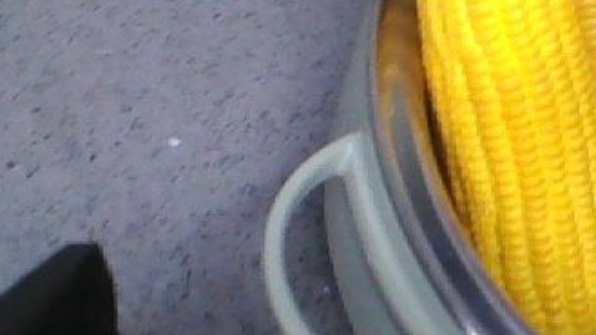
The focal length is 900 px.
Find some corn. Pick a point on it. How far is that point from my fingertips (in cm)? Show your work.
Where the fingertips would meet: pixel (394, 291), depth: about 12.0 cm
Corn: pixel (508, 67), depth: about 24.6 cm
Forward = object depth - fingertip depth = 24.6 - 12.0 = 12.6 cm
Right of the fingertips: about 3.1 cm
Down from the fingertips: about -3.0 cm
Straight-line distance = sqrt(forward^2 + right^2 + down^2) = sqrt(12.6^2 + 3.1^2 + (-3.0)^2) = 13.3 cm
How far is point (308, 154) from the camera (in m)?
0.382
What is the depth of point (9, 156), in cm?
36.7
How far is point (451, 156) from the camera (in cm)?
26.3
